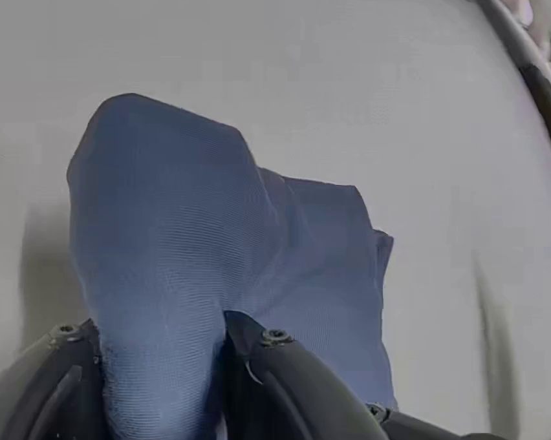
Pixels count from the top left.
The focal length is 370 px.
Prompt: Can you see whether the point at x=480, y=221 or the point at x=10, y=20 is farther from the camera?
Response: point at x=480, y=221

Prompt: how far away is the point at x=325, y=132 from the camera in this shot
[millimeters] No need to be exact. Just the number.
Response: 290

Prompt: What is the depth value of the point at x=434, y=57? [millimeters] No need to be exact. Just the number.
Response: 523

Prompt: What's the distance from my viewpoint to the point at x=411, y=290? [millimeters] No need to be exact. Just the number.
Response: 291

